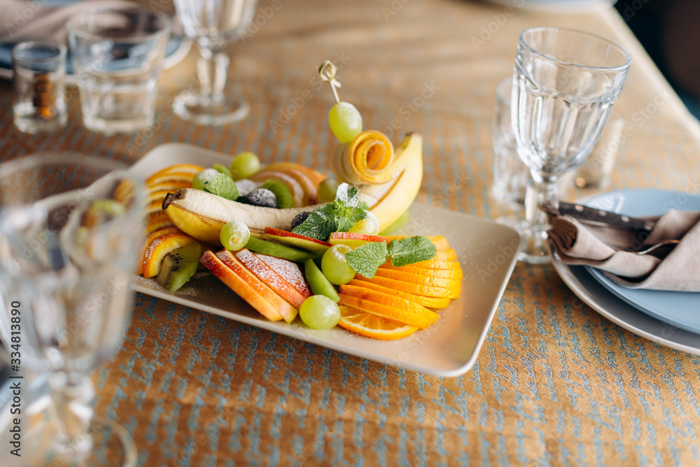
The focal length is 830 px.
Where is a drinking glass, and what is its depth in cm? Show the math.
Location: (559, 113)
Opposite edges: (526, 260), (578, 31)
Apparent size = sqrt((578 - 526)**2 + (260 - 31)**2) = 235 px
True size ~ 17.9 cm
Distance from the camera = focal length * true size / apparent size = 830 * 17.9 / 235 = 63.2 cm
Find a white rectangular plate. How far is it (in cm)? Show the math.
Location: (411, 350)
Opposite edges: (136, 277), (495, 308)
Apparent size = sqrt((495 - 136)**2 + (308 - 277)**2) = 360 px
True size ~ 24.2 cm
Distance from the camera = focal length * true size / apparent size = 830 * 24.2 / 360 = 55.8 cm
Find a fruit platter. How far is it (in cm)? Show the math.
Location: (323, 248)
Opposite edges: (116, 195), (502, 290)
Apparent size = sqrt((502 - 116)**2 + (290 - 195)**2) = 398 px
True size ~ 27.3 cm
Distance from the camera = focal length * true size / apparent size = 830 * 27.3 / 398 = 56.9 cm
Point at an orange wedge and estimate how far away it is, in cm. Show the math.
Location: (412, 288)
Opposite edges: (355, 277), (458, 296)
Apparent size = sqrt((458 - 355)**2 + (296 - 277)**2) = 105 px
True size ~ 7.1 cm
Distance from the camera = focal length * true size / apparent size = 830 * 7.1 / 105 = 56.1 cm
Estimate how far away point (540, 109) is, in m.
0.626
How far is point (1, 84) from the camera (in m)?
0.824
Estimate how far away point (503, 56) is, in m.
1.034
